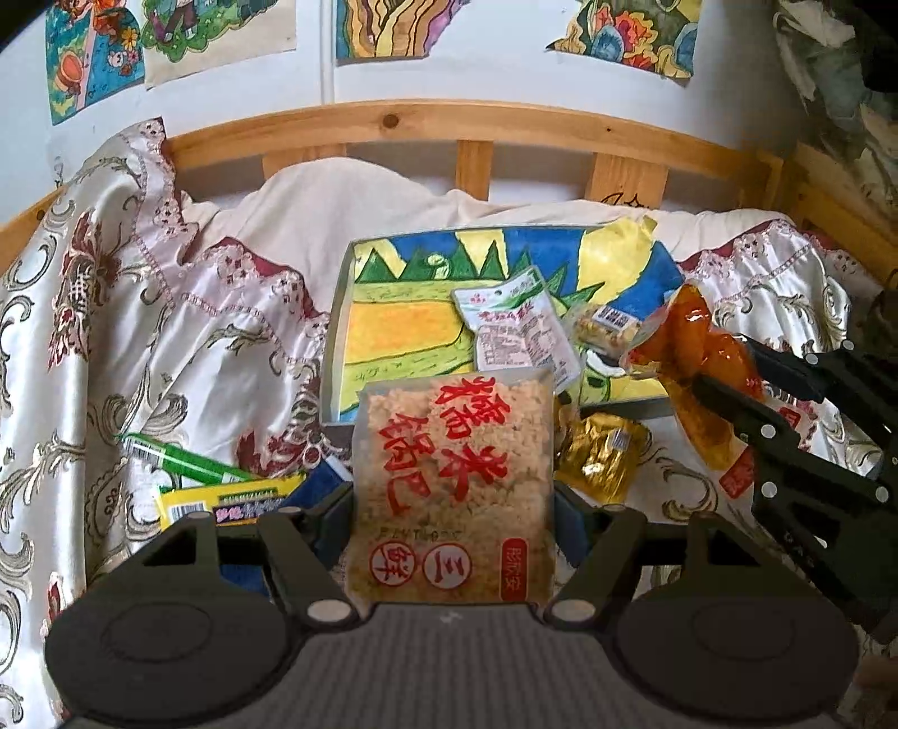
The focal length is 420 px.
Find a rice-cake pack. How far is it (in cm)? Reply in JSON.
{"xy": [452, 488], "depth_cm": 14.1}
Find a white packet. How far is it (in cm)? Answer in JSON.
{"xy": [514, 328], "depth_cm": 38.2}
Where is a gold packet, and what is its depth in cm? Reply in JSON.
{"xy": [601, 457], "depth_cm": 28.2}
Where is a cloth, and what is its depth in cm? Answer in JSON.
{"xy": [197, 337], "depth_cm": 31.8}
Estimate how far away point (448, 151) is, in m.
0.49
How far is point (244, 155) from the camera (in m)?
0.45
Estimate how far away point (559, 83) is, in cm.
46.1
